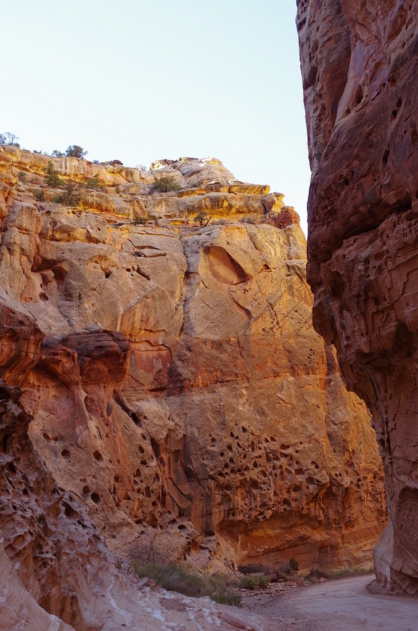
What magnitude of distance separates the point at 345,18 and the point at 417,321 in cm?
750

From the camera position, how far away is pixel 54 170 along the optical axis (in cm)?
2731

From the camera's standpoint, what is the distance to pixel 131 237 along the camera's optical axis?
21734 mm

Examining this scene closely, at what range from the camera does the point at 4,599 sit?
15.0 feet

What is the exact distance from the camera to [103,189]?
1105 inches

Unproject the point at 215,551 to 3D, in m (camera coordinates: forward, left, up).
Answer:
(16.84, -0.20, -7.27)

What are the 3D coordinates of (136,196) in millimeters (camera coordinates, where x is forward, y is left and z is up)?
(27453, 3640, 5964)

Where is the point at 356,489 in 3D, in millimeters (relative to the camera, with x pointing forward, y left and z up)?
(20141, -5421, -6421)

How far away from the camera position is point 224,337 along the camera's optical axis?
20625 millimetres

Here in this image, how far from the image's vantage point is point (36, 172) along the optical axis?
27.9 m

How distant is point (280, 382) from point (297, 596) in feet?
27.8

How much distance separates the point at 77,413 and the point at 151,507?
12.1ft

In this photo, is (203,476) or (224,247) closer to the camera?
(203,476)

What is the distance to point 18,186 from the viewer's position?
22719 millimetres

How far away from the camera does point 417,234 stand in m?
9.01

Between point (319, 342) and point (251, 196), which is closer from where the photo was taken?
point (319, 342)

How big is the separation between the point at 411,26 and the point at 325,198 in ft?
11.0

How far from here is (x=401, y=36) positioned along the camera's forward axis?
9.62m

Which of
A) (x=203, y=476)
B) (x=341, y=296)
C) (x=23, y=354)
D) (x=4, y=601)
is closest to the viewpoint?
(x=4, y=601)

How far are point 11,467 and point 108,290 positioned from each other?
12800mm

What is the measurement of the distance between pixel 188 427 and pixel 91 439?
417 cm

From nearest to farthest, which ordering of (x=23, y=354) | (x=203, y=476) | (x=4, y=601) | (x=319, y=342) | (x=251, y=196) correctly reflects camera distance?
(x=4, y=601) → (x=23, y=354) → (x=203, y=476) → (x=319, y=342) → (x=251, y=196)

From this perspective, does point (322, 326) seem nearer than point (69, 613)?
No
